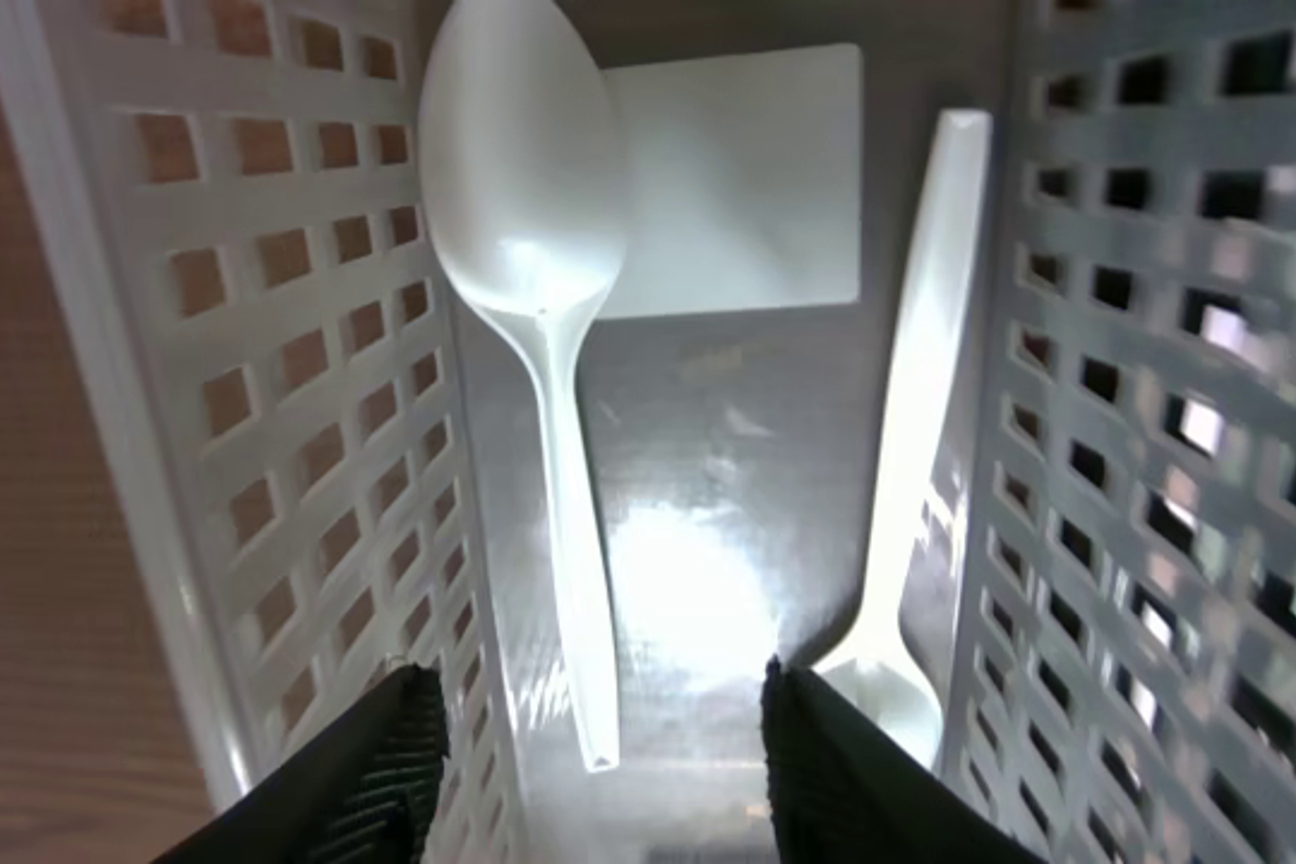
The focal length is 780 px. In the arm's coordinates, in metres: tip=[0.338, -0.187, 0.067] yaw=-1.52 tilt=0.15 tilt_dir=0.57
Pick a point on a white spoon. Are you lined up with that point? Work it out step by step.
White spoon: at (522, 159)
Spot straight below the gripper: (616, 479)
Error right in the image ≈ -0.018 m
Error up in the image ≈ 0.064 m
Image right, in the arm's axes = (cos(yaw), sin(yaw)) = (cos(-1.52), sin(-1.52)) = (0.051, -0.999)
Image up, in the arm's axes = (-sin(yaw), cos(yaw)) = (0.999, 0.051)
Move = error right × image right + error up × image up = -0.018 × (0.051, -0.999) + 0.064 × (0.999, 0.051) = (0.063, 0.021) m
Goal = tip + move = (0.338, -0.187) + (0.063, 0.021) = (0.401, -0.166) m
Distance to move = √(0.063² + 0.021²) = 0.066 m
Lined up (within 0.02 m)? 0.066 ≥ 0.02, so no
